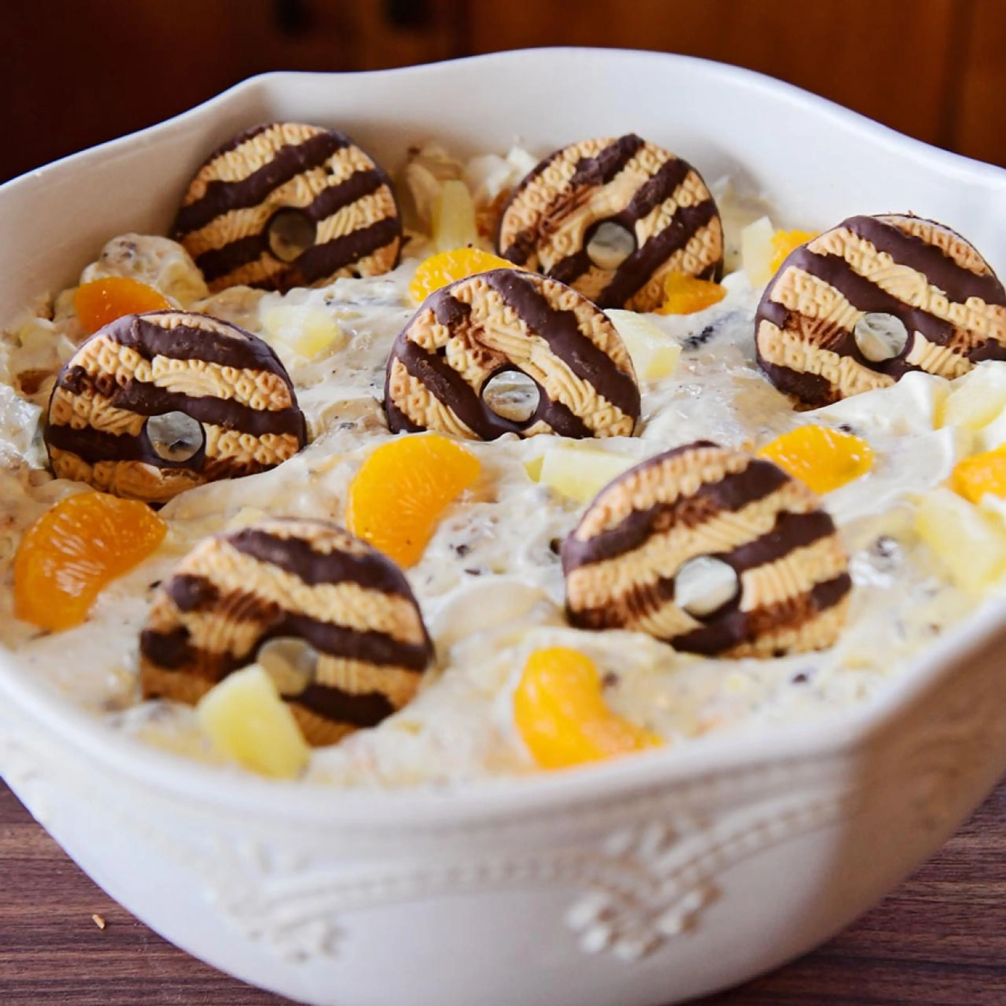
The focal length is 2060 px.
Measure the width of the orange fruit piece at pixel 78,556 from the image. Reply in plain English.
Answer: It's about 2.0 centimeters across.
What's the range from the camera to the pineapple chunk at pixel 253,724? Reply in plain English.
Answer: Somewhere near 37.6 centimeters.
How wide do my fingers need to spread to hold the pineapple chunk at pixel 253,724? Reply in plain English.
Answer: My estimate is 1.4 centimeters.
